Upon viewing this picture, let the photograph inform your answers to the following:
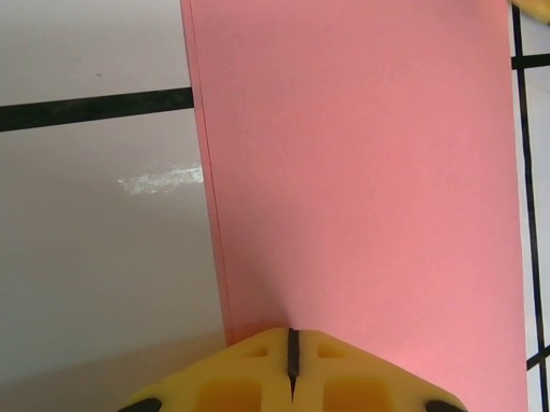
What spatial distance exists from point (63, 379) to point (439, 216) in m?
0.097

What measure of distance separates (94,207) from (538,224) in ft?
0.448

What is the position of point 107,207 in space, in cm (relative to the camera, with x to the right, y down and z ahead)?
(-3.0, 0.0, 7.7)

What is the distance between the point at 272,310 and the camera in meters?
0.095

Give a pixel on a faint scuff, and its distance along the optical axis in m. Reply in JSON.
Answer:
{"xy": [161, 181], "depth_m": 0.081}

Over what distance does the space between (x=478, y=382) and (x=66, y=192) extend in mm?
128

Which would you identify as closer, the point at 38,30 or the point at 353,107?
the point at 38,30

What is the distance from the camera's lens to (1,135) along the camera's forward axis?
0.069 meters

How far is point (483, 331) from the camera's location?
13.0 centimetres

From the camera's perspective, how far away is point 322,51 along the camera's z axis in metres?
0.096

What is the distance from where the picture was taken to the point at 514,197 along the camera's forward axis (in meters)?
0.133

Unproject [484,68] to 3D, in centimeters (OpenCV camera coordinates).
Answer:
(6.2, -4.0, 12.2)

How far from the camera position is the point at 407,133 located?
11.0 centimetres

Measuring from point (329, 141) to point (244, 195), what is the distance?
0.025m

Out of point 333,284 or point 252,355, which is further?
point 333,284

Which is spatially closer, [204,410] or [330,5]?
[204,410]

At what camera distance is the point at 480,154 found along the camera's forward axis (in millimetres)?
124

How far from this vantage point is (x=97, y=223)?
0.252 ft
